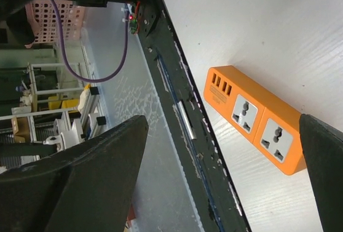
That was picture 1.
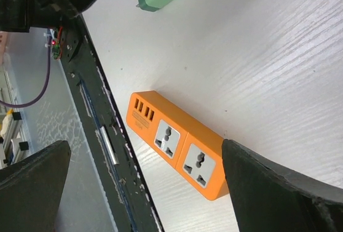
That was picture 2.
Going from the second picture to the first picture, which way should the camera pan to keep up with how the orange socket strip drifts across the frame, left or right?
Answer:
right
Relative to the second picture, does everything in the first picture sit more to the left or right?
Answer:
right
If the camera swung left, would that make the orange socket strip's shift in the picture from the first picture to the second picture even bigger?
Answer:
no
